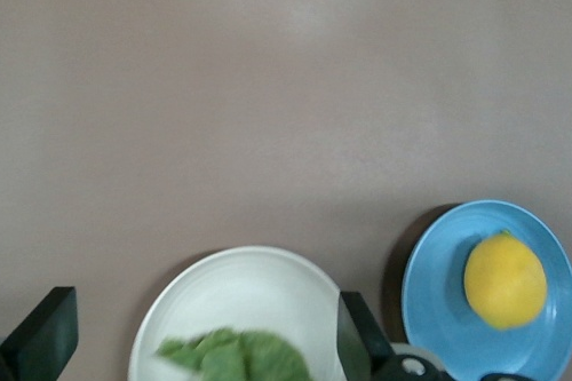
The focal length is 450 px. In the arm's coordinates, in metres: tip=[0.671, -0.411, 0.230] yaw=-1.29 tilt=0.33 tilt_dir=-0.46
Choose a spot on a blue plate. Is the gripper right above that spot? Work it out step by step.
Blue plate: at (442, 325)
Going straight down, the gripper lands at: (166, 256)
Offset right in the image: about 0.263 m
Offset up in the image: about -0.075 m
Image right, in the arm's axes = (cos(yaw), sin(yaw)) = (cos(-1.29), sin(-1.29)) = (0.277, -0.961)
Image up, in the arm's axes = (-sin(yaw), cos(yaw)) = (0.961, 0.277)
Move = offset right * image right + offset up * image up = 0.263 * (0.277, -0.961) + (-0.075) * (0.961, 0.277) = (0.001, -0.274) m
Target = tip + move = (0.671, -0.411) + (0.001, -0.274) = (0.672, -0.685) m
Length of the move = sqrt(0.001^2 + (-0.274)^2) = 0.274 m
Lined up (within 0.02 m)? 0.274 >= 0.02, so no
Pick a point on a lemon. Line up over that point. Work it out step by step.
Lemon: at (505, 283)
Going straight down, the gripper lands at: (166, 256)
Offset right in the image: about 0.303 m
Offset up in the image: about -0.032 m
Image right, in the arm's axes = (cos(yaw), sin(yaw)) = (cos(-1.29), sin(-1.29)) = (0.277, -0.961)
Image up, in the arm's axes = (-sin(yaw), cos(yaw)) = (0.961, 0.277)
Move = offset right * image right + offset up * image up = 0.303 * (0.277, -0.961) + (-0.032) * (0.961, 0.277) = (0.053, -0.300) m
Target = tip + move = (0.671, -0.411) + (0.053, -0.300) = (0.724, -0.711) m
Length of the move = sqrt(0.053^2 + (-0.300)^2) = 0.305 m
Already lined up (within 0.02 m)? 0.305 >= 0.02, so no
